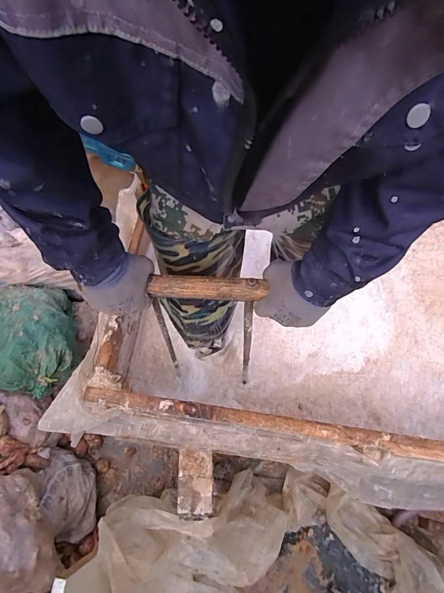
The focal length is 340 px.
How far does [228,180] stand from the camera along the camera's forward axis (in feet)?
0.77

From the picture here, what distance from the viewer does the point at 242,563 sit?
142.6 cm

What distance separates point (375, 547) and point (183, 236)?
1883 mm

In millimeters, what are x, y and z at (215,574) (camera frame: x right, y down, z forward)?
(-29, 1139, 1357)

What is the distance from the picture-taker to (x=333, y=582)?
1686 mm

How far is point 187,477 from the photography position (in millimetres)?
1256

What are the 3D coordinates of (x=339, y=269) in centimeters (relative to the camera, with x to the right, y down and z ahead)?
(14.2, -3.2, 42.7)

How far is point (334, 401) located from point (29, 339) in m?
1.40

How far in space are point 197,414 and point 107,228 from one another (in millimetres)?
480

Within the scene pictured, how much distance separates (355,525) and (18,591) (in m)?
1.58

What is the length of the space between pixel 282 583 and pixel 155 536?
737mm

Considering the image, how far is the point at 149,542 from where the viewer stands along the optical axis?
1.55 m

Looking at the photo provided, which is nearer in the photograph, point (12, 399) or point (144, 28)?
point (144, 28)

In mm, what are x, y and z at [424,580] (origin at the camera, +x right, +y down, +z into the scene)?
(919, 1293, 1552)

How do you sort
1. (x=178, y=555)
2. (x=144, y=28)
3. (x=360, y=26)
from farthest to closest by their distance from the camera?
(x=178, y=555), (x=144, y=28), (x=360, y=26)

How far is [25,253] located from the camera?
182.5 centimetres

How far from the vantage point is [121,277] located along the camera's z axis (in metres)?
0.48

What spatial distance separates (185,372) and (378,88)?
920 mm

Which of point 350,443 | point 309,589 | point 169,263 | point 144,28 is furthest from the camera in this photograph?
point 309,589

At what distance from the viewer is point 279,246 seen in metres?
0.77

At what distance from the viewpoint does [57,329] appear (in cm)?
167.0

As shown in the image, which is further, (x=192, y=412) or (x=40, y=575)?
(x=40, y=575)

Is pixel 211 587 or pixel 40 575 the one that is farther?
pixel 211 587
